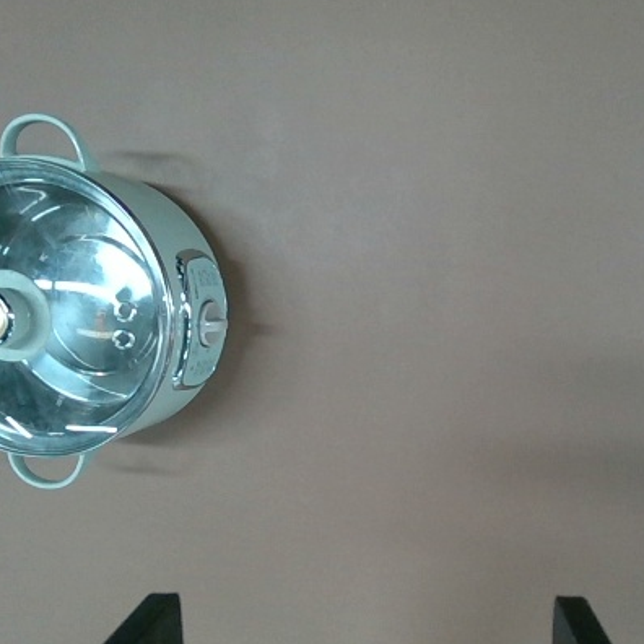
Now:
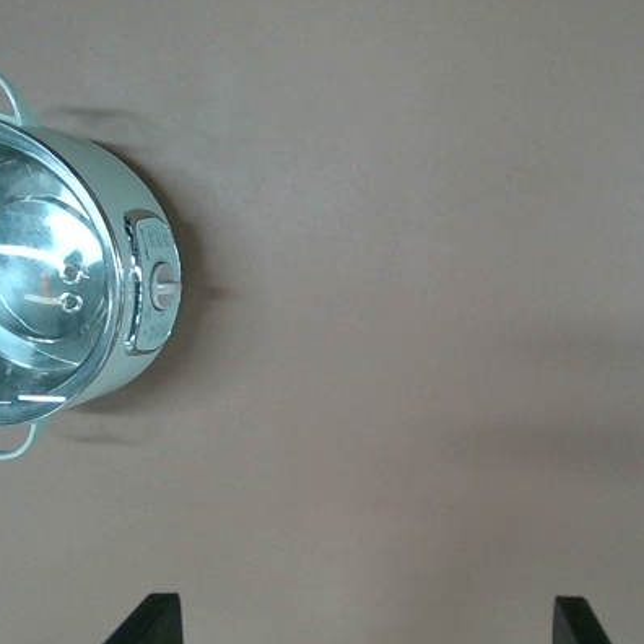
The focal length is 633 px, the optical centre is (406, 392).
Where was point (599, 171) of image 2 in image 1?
[640, 215]
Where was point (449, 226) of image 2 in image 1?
[490, 268]
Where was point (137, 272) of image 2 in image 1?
[186, 309]
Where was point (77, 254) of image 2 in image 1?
[127, 290]
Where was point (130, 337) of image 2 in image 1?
[178, 372]
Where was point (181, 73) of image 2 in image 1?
[233, 120]
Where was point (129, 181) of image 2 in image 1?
[180, 222]
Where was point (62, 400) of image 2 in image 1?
[111, 432]
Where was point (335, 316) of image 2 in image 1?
[375, 354]
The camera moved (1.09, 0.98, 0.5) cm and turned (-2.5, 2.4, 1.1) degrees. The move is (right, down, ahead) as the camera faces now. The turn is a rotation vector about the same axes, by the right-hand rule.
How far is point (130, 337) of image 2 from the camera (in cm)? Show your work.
Same point in image 1: (178, 372)
Lens distortion: small
Without the rotation = (178, 372) rotated by (2.5, -2.4, -1.1) degrees = (146, 348)
Shift in x = 146 − 130 = 16 px
Pixels from centre = 146 − 406 = -260 px
Depth = (focal length × move right − pixels from centre × move ahead) ÷ shift = (633 × 1.09 − (-260) × 0.5) ÷ 16 = (689.97 − (-130)) ÷ 16 = 819.97 ÷ 16 = 51.2 cm
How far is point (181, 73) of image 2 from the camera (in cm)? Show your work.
Same point in image 1: (233, 120)
Lens distortion: small
Without the rotation = (233, 120) rotated by (2.5, -2.4, -1.1) degrees = (195, 87)
Shift in x = 195 − 181 = 14 px
Pixels from centre = 195 − 406 = -211 px
Depth = (focal length × move right − pixels from centre × move ahead) ÷ shift = (633 × 1.09 − (-211) × 0.5) ÷ 14 = (689.97 − (-105.5)) ÷ 14 = 795.47 ÷ 14 = 56.8 cm
